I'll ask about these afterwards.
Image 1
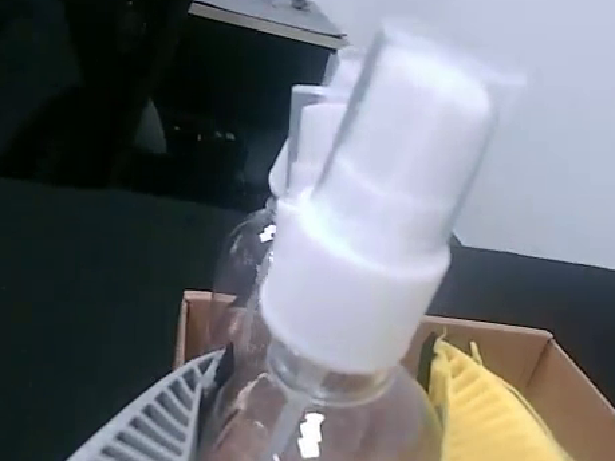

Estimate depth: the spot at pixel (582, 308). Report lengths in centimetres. 42.2
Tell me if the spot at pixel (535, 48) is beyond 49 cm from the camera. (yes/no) Yes.
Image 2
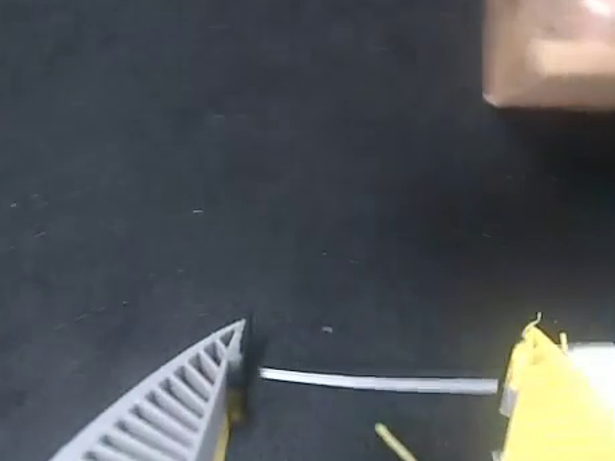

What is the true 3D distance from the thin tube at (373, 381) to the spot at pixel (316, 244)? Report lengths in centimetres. 4.9
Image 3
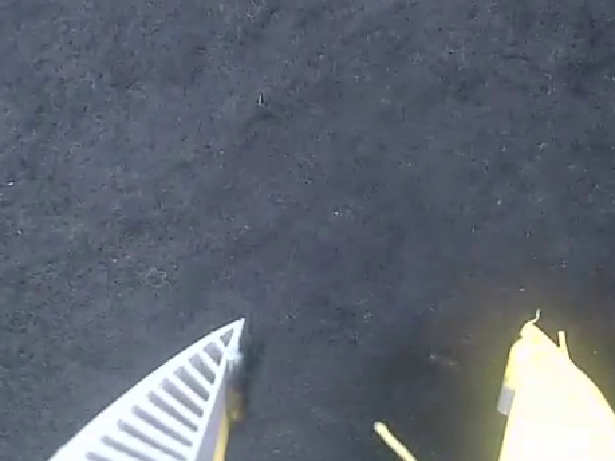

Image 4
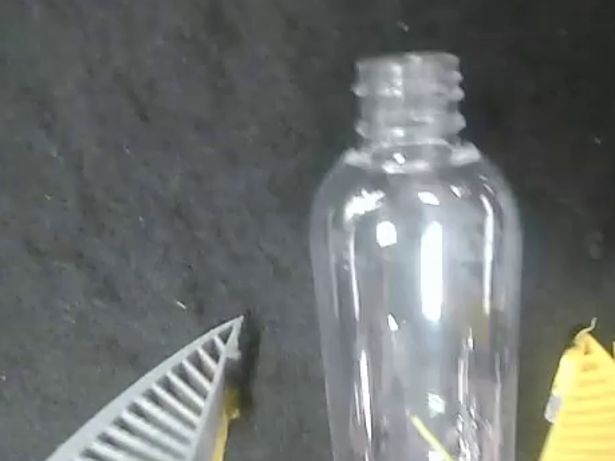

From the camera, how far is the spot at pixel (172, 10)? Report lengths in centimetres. 13.4
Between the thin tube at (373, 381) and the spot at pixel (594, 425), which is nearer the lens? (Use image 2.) spot at pixel (594, 425)
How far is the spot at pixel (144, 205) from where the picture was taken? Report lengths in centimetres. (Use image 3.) 20.2
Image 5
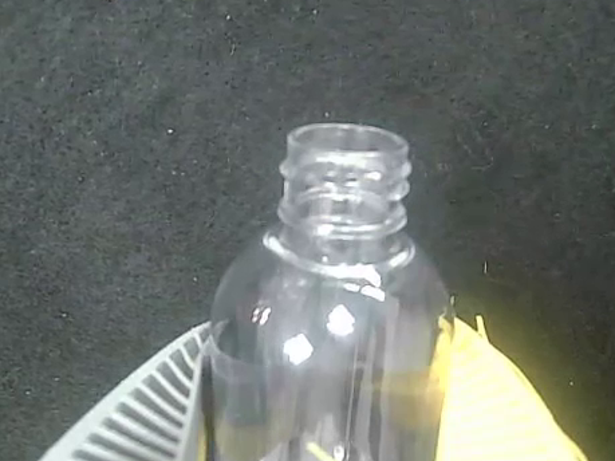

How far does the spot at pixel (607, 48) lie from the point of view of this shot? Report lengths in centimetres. 15.2
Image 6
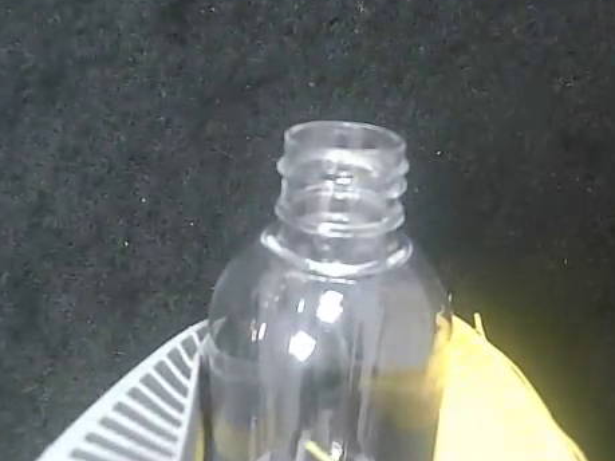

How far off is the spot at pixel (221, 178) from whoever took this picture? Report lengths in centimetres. 17.4
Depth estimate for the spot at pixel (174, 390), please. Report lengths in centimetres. 10.4
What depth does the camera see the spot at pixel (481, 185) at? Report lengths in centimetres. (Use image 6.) 18.0
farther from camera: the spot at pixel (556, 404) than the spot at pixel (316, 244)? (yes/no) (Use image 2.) No.
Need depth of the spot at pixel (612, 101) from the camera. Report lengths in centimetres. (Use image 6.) 18.4
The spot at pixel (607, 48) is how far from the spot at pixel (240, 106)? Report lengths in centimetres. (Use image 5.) 9.4
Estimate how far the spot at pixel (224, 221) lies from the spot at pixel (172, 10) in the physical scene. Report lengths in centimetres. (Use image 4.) 4.8
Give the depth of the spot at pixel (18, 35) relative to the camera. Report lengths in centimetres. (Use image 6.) 16.9
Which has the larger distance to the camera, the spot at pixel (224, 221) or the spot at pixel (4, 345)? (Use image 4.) spot at pixel (4, 345)
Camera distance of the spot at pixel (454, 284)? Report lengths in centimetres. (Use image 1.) 40.4
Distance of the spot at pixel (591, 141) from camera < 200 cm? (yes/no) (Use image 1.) Yes.
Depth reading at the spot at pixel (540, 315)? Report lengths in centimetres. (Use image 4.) 14.0
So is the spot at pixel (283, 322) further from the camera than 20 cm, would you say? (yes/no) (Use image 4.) No.
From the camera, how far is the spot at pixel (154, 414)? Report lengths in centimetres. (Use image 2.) 10.0
